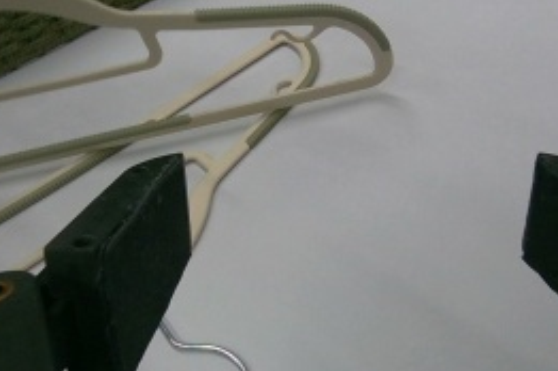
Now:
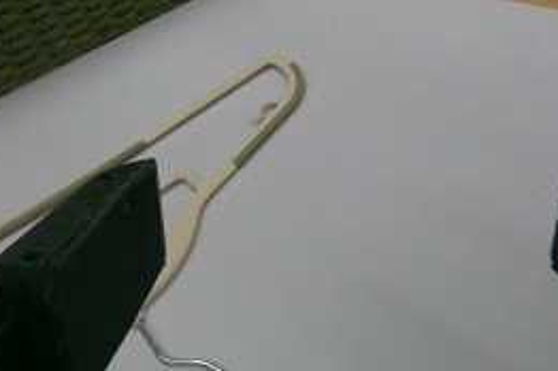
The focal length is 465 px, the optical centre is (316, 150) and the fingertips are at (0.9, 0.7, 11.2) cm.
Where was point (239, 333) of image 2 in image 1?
[253, 319]
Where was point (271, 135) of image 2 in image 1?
[284, 114]
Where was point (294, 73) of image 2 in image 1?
[309, 51]
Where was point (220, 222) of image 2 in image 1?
[233, 204]
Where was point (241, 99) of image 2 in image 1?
[254, 76]
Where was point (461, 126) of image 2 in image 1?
[479, 106]
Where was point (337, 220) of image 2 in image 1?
[353, 203]
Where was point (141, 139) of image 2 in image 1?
[152, 117]
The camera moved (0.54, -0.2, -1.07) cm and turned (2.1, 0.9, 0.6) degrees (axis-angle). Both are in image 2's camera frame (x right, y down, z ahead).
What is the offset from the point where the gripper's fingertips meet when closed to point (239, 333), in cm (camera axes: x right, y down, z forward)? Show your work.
Match in image 1: (253, 319)
Lens distortion: small
Corrected for the turn = (253, 319) rotated by (-2.1, -0.9, -0.6) degrees = (246, 340)
Parallax in x = 246 - 239 = 7 px, too small to triangulate
Depth by eye ~ 21.3 cm
Right of the camera = (x - centre x) * depth / focal length = (239 - 316) * 21.3 / 465 = -3.5 cm
Down from the camera = (y - centre y) * depth / focal length = (333 - 150) * 21.3 / 465 = 8.4 cm
From the fingertips = (right, down, depth) - fingertips = (-3.5, 8.4, 21.3) - (0.9, 0.7, 11.2) = (-4.4, 7.7, 10.1) cm
Between the fingers? no
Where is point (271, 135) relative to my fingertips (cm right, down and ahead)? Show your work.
Match in image 1: (284, 114)
Lens distortion: small
Corrected for the turn = (284, 114) rotated by (-2.1, -0.9, -0.6) degrees = (276, 131)
Parallax in x = 276 - 271 = 5 px, too small to triangulate
Depth by eye ~ 32.0 cm
Right of the camera = (x - centre x) * depth / focal length = (271 - 316) * 32.0 / 465 = -3.1 cm
Down from the camera = (y - centre y) * depth / focal length = (135 - 150) * 32.0 / 465 = -1.0 cm
From the fingertips = (right, down, depth) - fingertips = (-3.1, -1.0, 32.0) - (0.9, 0.7, 11.2) = (-4.0, -1.7, 20.8) cm
Between the fingers? no
